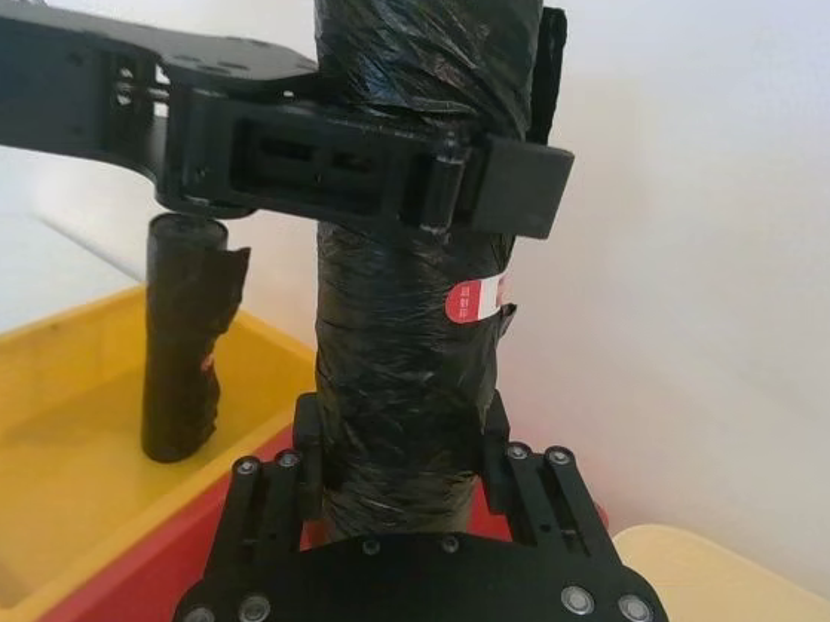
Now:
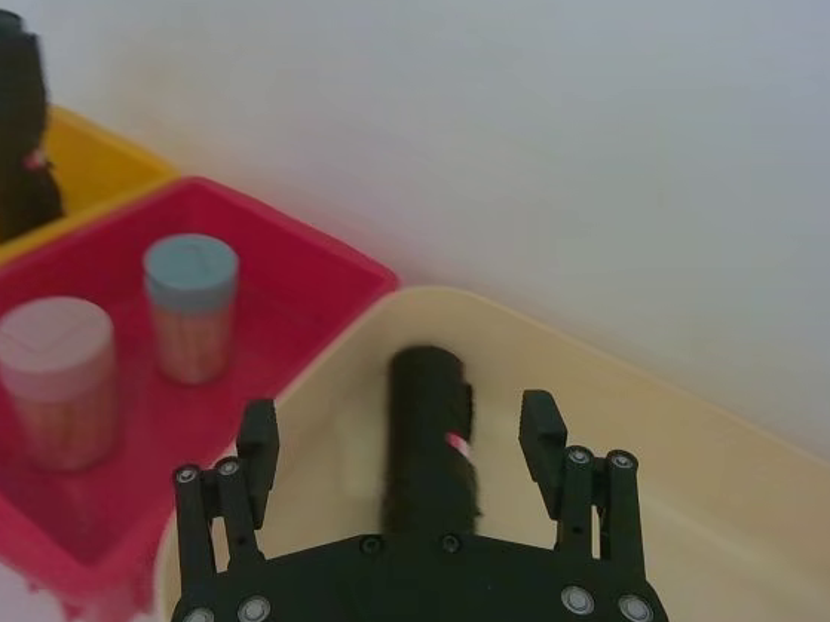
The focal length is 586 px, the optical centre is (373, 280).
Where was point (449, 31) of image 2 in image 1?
[699, 294]
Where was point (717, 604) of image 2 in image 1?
out of view
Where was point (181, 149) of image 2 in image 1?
hidden
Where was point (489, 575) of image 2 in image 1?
on the gripper
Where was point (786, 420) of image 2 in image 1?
out of view
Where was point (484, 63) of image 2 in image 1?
[740, 329]
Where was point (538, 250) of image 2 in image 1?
[791, 524]
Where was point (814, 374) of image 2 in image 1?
out of view
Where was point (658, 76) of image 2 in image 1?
out of view
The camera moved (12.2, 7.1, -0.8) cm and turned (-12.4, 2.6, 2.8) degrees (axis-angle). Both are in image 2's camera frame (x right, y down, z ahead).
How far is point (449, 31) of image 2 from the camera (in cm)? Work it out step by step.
Same point in image 1: (699, 294)
Lens distortion: small
Corrected for the turn = (699, 294) rotated by (12.4, -2.6, -2.8) degrees = (669, 152)
Disparity in x = 669 − 449 = 220 px
Pixels from centre = 669 − 373 = 296 px
Depth = (focal length × move right − pixels from centre × move ahead) / disparity = (586 × 12.2 − 296 × (-0.8)) / 220 = (7149.2 − (-236.8)) / 220 = 7386 / 220 = 33.6 cm
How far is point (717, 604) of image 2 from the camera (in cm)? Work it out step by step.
Same point in image 1: out of view, so can't triangulate
Depth by eye ≈ 30.1 cm
